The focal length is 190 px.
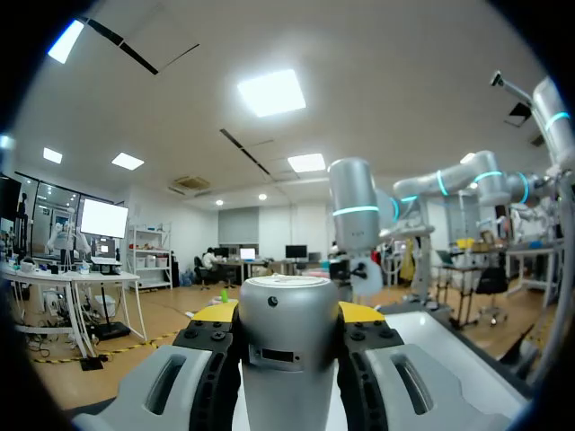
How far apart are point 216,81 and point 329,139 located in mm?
1841

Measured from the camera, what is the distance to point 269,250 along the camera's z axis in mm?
5199

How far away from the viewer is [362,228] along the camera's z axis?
0.351m

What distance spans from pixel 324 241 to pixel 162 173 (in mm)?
4293

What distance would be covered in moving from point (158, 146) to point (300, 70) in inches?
96.11

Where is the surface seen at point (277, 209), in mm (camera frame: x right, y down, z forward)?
(-416, -349, 5339)

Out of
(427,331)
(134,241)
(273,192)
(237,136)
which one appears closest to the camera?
(427,331)

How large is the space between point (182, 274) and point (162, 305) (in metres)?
2.187

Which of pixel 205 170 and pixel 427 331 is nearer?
pixel 427 331

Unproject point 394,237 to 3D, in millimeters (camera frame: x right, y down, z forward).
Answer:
(934, 140, 1551)

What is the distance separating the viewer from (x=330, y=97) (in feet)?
5.901

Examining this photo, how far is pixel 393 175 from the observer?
3.808 m

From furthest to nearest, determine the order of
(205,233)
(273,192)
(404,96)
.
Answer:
(205,233)
(273,192)
(404,96)

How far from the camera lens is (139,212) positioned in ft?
11.934

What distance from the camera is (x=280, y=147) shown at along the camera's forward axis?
2.890 metres

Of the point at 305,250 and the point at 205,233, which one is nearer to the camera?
the point at 305,250

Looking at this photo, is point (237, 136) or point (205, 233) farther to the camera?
point (205, 233)

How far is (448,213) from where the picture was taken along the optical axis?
395.6 cm

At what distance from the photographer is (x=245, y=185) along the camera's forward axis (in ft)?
14.558

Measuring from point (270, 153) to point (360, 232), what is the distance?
2.989 metres

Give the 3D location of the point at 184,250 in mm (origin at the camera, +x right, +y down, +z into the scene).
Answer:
(-3080, 829, 4813)

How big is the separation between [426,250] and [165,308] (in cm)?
398.1

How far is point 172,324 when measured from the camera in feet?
6.286
